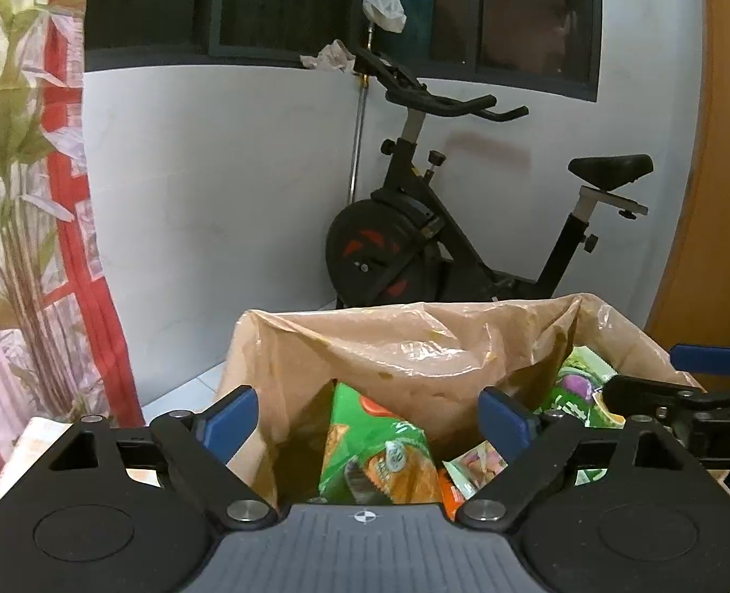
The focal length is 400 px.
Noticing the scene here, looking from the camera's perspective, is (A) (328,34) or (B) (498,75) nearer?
(B) (498,75)

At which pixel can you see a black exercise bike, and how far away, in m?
[429, 234], 1.196 m

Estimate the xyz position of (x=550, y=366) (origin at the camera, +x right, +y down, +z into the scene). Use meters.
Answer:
(0.161, 0.060, 0.319)

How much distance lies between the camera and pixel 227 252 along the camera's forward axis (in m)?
1.195

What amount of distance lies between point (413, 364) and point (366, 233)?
1.090m

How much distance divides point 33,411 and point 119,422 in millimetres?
249

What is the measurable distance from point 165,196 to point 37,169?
559mm

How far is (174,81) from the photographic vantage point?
0.857 meters

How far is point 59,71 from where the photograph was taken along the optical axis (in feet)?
1.305

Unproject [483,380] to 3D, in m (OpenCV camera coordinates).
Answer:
(0.094, 0.067, 0.308)

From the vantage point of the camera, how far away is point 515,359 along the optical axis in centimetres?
31.3

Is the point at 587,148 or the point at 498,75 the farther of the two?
the point at 498,75

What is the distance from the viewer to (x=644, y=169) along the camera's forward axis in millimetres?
764

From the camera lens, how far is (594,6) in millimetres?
872

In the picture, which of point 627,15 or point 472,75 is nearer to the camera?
point 627,15

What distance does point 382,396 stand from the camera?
0.979ft

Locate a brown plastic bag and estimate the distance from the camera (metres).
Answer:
[429, 331], 0.299 metres

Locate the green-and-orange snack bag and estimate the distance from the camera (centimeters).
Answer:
(375, 449), 20.2 centimeters

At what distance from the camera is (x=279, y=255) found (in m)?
1.380

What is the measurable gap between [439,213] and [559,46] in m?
0.750
